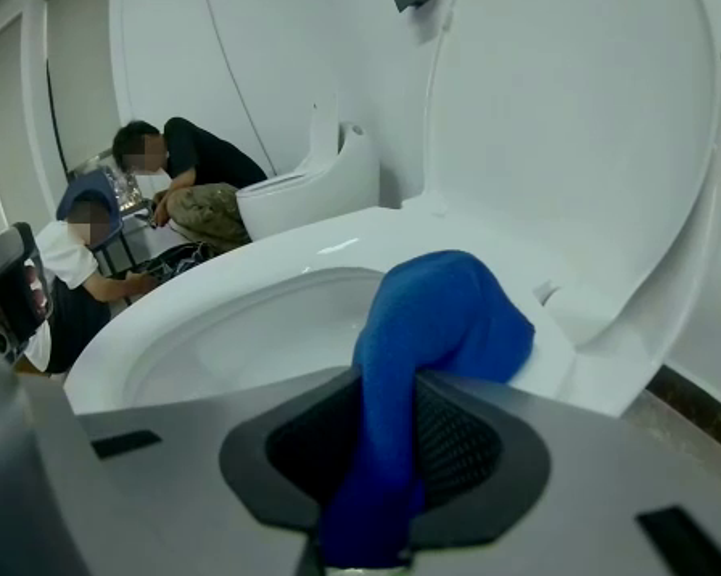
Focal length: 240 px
Need to know the nearer one: the point at (599, 171) or the blue cloth @ (432, 320). Answer: blue cloth @ (432, 320)
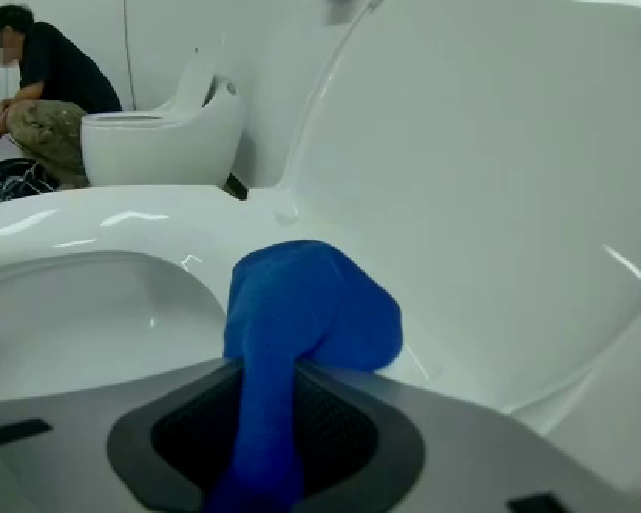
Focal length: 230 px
Need to know the nearer one: the point at (255, 99) or the point at (456, 132). Answer: point at (456, 132)
